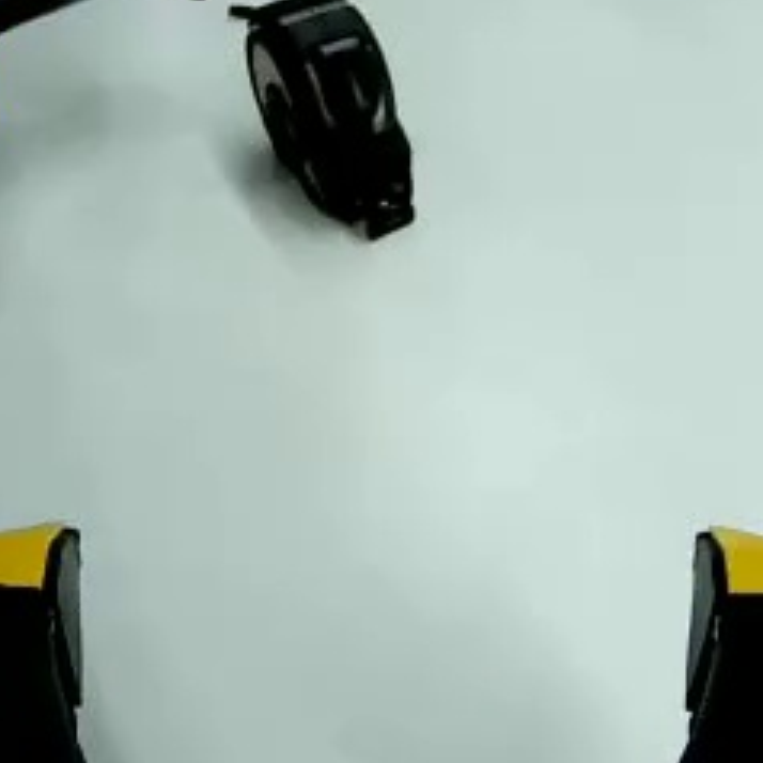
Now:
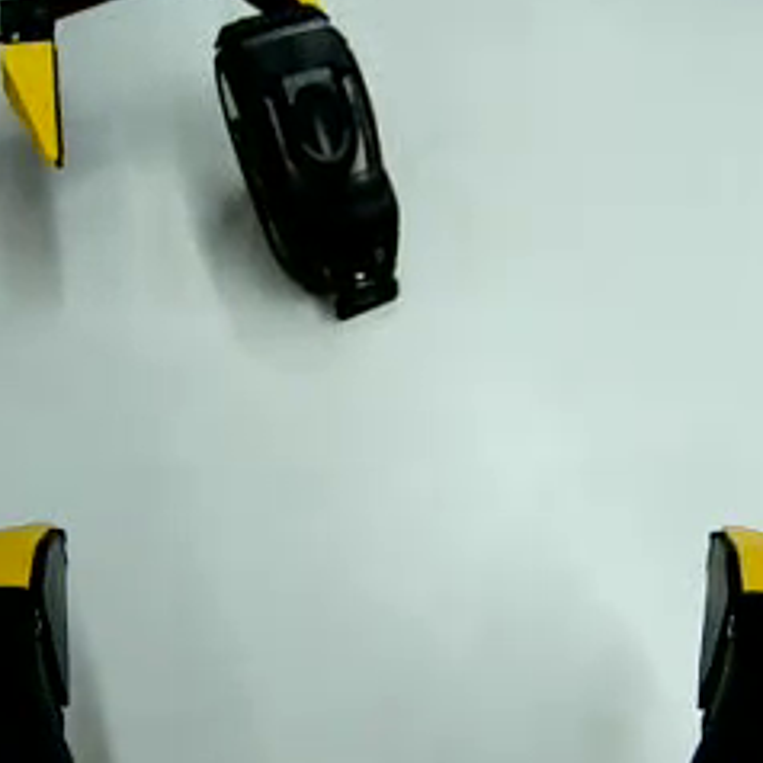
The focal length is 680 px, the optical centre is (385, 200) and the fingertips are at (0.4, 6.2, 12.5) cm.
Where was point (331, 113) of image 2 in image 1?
[362, 73]
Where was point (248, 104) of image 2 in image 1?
[289, 69]
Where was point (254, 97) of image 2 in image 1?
[295, 64]
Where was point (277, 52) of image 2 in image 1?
[311, 27]
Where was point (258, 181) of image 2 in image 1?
[290, 133]
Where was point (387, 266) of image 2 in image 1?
[405, 196]
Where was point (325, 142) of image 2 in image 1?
[359, 95]
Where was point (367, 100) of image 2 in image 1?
[382, 64]
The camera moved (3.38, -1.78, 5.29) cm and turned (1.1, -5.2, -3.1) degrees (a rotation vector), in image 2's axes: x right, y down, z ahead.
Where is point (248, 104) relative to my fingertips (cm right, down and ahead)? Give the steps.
Match in image 1: (289, 69)
Lens distortion: small
Without the rotation = (289, 69) rotated by (-1.1, 5.2, 3.1) degrees = (358, 80)
Parallax in x = 358 - 248 = 110 px
Pixels from centre = 358 - 385 = -27 px
Depth = (focal length * move right - pixels from centre * move ahead) / parallax = (680 * 3.38 - (-27) * 5.29) / 110 = (2298.4 - (-142.83)) / 110 = 2441.23 / 110 = 22.2 cm
Right of the camera = (x - centre x) * depth / focal length = (248 - 385) * 22.2 / 680 = -4.5 cm
Down from the camera = (y - centre y) * depth / focal length = (104 - 200) * 22.2 / 680 = -3.1 cm
From the fingertips = (right, down, depth) - fingertips = (-4.5, -3.1, 22.2) - (0.4, 6.2, 12.5) = (-4.9, -9.3, 9.7) cm
Between the fingers? no
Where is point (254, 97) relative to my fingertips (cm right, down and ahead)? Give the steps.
Match in image 1: (295, 64)
Lens distortion: small
Without the rotation = (295, 64) rotated by (-1.1, 5.2, 3.1) degrees = (364, 76)
Parallax in x = 364 - 254 = 110 px
Pixels from centre = 364 - 385 = -21 px
Depth = (focal length * move right - pixels from centre * move ahead) / parallax = (680 * 3.38 - (-21) * 5.29) / 110 = (2298.4 - (-111.09)) / 110 = 2409.49 / 110 = 21.9 cm
Right of the camera = (x - centre x) * depth / focal length = (254 - 385) * 21.9 / 680 = -4.2 cm
Down from the camera = (y - centre y) * depth / focal length = (97 - 200) * 21.9 / 680 = -3.3 cm
From the fingertips = (right, down, depth) - fingertips = (-4.2, -3.3, 21.9) - (0.4, 6.2, 12.5) = (-4.6, -9.5, 9.4) cm
Between the fingers? no
